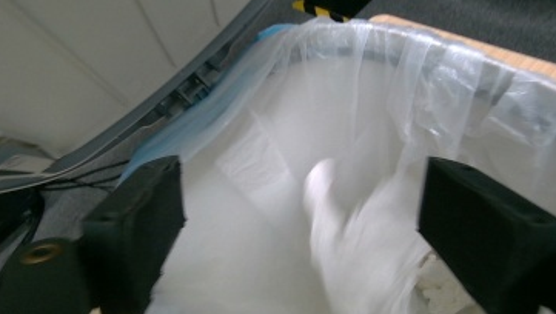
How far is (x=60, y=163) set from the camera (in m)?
0.15

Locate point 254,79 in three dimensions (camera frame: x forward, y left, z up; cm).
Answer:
(19.5, 1.4, 4.5)

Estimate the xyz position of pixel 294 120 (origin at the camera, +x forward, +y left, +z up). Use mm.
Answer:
(238, -12, 26)

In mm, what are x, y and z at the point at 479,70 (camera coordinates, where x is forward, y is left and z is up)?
(151, -91, 39)

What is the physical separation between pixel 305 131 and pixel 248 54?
74 mm

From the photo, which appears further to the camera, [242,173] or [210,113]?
[242,173]

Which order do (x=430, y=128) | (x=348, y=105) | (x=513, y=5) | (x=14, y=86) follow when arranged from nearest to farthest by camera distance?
(x=14, y=86)
(x=430, y=128)
(x=348, y=105)
(x=513, y=5)

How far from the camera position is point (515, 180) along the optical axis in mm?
166

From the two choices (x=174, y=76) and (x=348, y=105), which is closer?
(x=174, y=76)

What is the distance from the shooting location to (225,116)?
0.19 meters

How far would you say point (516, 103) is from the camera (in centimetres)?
14.4

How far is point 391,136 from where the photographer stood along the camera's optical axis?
213 mm

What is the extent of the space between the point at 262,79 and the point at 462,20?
1.24 metres

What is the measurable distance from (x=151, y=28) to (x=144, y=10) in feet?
0.04

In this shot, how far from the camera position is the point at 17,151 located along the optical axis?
12.2 centimetres

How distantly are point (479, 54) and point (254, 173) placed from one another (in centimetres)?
15.5

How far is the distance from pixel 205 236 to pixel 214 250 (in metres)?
0.01

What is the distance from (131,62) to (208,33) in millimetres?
48

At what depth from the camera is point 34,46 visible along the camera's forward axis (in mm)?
107

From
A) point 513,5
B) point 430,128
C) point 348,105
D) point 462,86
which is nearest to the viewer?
point 462,86

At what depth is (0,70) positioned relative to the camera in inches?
4.03

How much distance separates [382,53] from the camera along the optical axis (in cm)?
18.4

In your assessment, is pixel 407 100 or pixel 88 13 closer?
pixel 88 13
